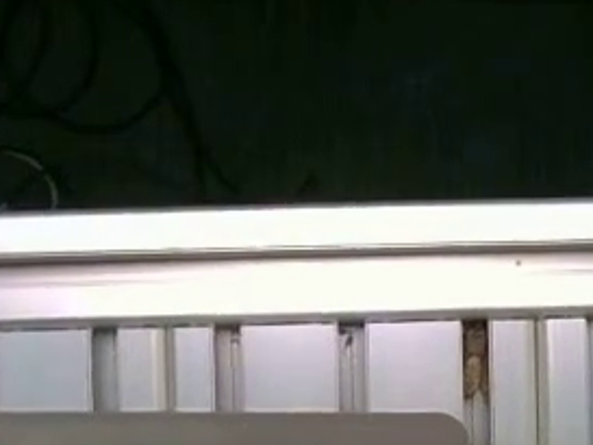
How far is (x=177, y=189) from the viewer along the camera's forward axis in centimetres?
112.2

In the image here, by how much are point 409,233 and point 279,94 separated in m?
0.872

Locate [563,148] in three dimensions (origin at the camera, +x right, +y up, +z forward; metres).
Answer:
(0.341, 0.093, 1.099)

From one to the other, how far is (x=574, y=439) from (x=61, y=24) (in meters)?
1.029

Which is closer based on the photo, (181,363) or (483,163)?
(181,363)

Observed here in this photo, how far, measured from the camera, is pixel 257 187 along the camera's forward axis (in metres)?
1.115

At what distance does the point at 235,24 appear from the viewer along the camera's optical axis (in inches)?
45.05

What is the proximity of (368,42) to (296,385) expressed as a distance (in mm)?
909

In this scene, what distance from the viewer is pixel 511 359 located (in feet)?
0.878

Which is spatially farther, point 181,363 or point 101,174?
point 101,174

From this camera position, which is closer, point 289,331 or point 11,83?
point 289,331

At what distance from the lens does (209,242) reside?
0.912ft

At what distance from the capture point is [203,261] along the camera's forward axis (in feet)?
0.915

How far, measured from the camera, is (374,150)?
3.647 ft

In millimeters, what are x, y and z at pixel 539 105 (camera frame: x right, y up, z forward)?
(311, 148, 1108)

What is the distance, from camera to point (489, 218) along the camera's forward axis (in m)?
0.272

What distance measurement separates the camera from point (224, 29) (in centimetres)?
114.5

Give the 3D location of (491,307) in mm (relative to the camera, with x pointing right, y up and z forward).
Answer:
(62, -27, 270)

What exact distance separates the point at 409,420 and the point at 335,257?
0.186ft

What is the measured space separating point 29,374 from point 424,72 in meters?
0.912

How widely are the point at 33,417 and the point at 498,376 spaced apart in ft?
0.481
